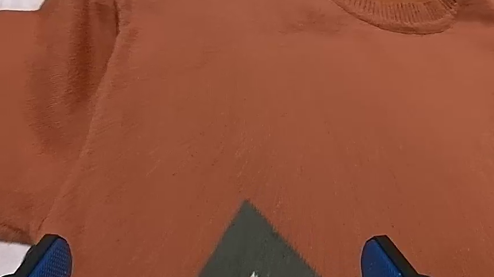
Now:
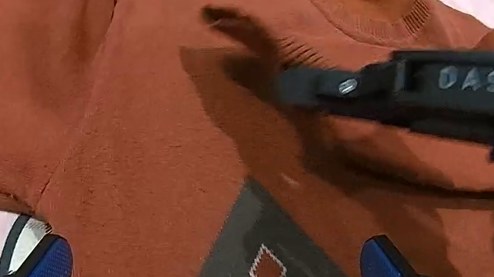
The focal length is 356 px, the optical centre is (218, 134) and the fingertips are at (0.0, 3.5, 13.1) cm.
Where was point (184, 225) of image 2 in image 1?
[172, 253]
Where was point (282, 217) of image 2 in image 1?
[278, 243]
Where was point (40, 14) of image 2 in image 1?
[45, 55]
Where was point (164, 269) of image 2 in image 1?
out of view
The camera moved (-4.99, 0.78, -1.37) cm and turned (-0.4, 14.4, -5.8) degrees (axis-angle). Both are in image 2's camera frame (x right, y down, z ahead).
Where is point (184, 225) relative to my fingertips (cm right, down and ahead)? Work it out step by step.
Same point in image 1: (172, 253)
Lens distortion: small
Without the rotation = (172, 253) rotated by (0.4, -14.4, 5.8) degrees = (63, 248)
Disparity in x = 63 − 184 = -121 px
Pixels from centre = 63 − 218 = -155 px
Depth = (focal length × move right − pixels from centre × move ahead) ÷ disparity = (356 × (-4.99) − (-155) × (-1.37)) ÷ (-121) = (-1776.44 − 212.35) ÷ (-121) = -1988.79 ÷ (-121) = 16.4 cm
Right of the camera = (x − centre x) × depth ÷ focal length = (184 − 218) × 16.4 ÷ 356 = -1.6 cm
Down from the camera = (y − centre y) × depth ÷ focal length = (225 − 134) × 16.4 ÷ 356 = 4.2 cm
Offset = (right, down, depth) − fingertips = (-1.6, 4.2, 16.4) − (0.0, 3.5, 13.1) = (-1.6, 0.7, 3.3) cm
Between the fingers? no
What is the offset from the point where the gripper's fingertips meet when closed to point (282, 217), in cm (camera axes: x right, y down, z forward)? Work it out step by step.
Same point in image 1: (278, 243)
Lens distortion: small
Without the rotation = (278, 243) rotated by (0.4, -14.4, 5.8) degrees = (177, 241)
Disparity in x = 177 − 282 = -105 px
Pixels from centre = 177 − 218 = -41 px
Depth = (focal length × move right − pixels from centre × move ahead) ÷ disparity = (356 × (-4.99) − (-41) × (-1.37)) ÷ (-105) = (-1776.44 − 56.17) ÷ (-105) = -1832.61 ÷ (-105) = 17.5 cm
Right of the camera ≈ 3.3 cm
Down from the camera ≈ 4.2 cm
Offset = (right, down, depth) − fingertips = (3.3, 4.2, 17.5) − (0.0, 3.5, 13.1) = (3.3, 0.7, 4.4) cm
Between the fingers? no
